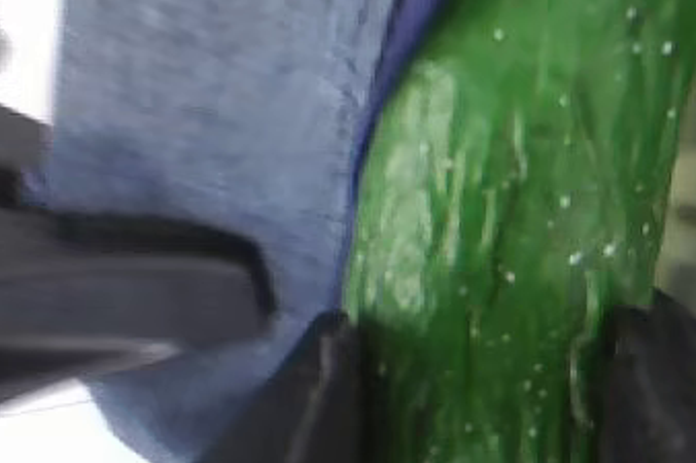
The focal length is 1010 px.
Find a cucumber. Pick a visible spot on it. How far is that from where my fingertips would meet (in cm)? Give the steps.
Where the fingertips would meet: at (476, 379), depth ≈ 12.1 cm
Cucumber: at (519, 155), depth ≈ 10.2 cm
Ahead = object depth - fingertip depth = 10.2 - 12.1 = -1.9 cm
Right of the fingertips ≈ 0.5 cm
Down from the fingertips ≈ -2.7 cm
Straight-line distance = √(ahead² + right² + down²) = √((-1.9)² + 0.5² + (-2.7)²) = 3.3 cm
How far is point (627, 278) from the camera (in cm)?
10.8
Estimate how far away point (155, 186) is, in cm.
13.2
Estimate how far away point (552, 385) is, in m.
0.107
